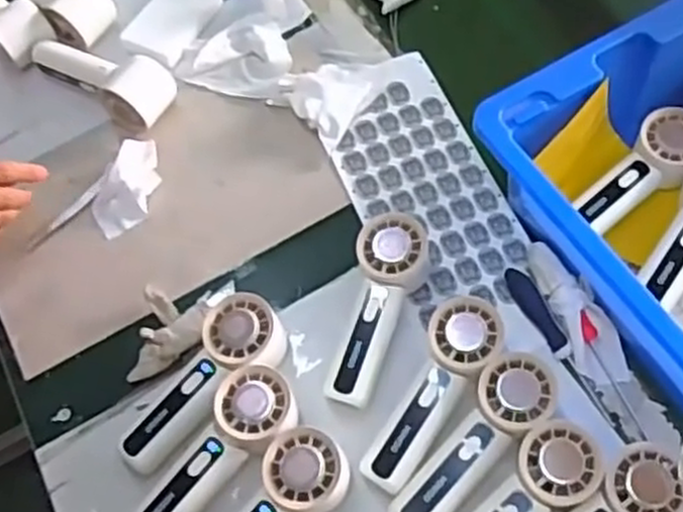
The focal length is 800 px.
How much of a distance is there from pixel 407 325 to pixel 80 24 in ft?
1.628

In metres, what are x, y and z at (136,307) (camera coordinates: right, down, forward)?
(-0.184, 0.046, 0.731)

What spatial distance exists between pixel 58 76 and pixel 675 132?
0.629 metres

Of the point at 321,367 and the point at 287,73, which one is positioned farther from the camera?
the point at 287,73

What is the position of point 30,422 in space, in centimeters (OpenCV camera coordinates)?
(-25.5, 13.7, 67.1)

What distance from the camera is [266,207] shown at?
0.753 meters

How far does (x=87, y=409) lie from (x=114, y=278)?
0.411 feet

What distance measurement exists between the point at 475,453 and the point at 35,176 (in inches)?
17.79

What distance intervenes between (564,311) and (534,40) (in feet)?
1.041

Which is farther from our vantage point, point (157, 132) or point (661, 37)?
point (157, 132)

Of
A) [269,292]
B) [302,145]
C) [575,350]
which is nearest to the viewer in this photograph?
[575,350]

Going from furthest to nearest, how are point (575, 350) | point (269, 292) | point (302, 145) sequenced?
point (302, 145), point (269, 292), point (575, 350)

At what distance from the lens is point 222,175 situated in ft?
2.553

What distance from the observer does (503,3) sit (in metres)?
0.854

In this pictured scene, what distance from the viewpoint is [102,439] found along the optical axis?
661 mm

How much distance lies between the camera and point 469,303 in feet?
2.026

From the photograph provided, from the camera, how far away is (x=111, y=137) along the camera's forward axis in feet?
2.693

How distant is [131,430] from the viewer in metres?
0.635

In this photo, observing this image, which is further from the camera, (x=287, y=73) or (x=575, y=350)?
(x=287, y=73)

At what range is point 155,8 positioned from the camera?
0.873 m

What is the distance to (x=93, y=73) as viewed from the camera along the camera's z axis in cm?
81.3

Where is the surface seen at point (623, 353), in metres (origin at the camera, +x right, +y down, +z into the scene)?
(0.229, 0.080, 0.638)

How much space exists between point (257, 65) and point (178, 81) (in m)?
0.083
